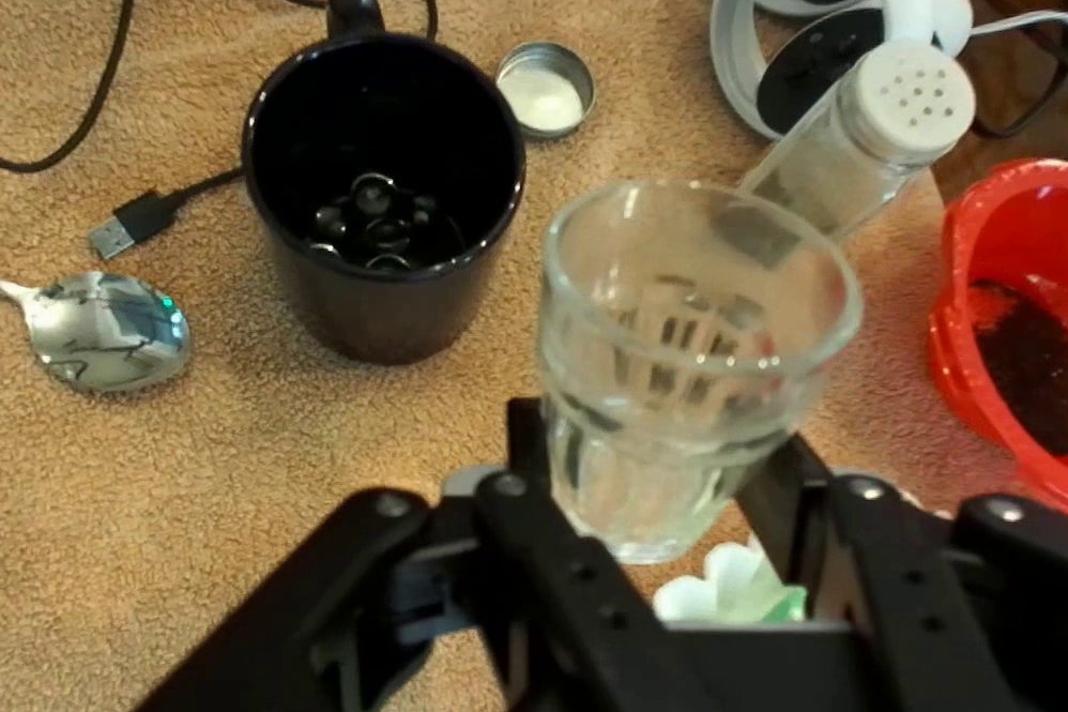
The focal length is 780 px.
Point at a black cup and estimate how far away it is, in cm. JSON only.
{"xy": [376, 105], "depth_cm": 26.4}
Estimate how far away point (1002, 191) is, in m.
0.313
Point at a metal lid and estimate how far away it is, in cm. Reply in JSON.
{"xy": [547, 87], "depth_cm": 34.3}
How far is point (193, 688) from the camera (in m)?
0.083
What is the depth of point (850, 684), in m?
0.087
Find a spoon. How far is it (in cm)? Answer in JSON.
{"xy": [105, 324], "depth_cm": 27.8}
